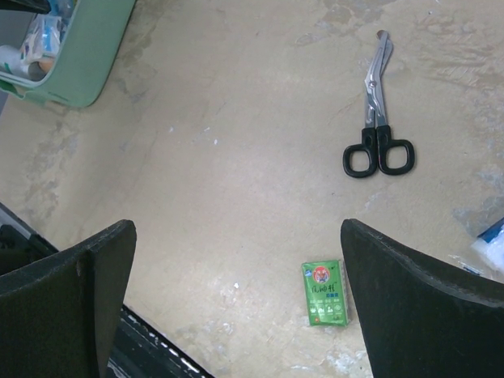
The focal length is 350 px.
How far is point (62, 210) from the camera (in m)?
0.526
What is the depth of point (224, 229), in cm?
39.3
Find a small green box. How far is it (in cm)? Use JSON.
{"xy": [324, 273], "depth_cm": 31.7}
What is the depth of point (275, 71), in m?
0.395
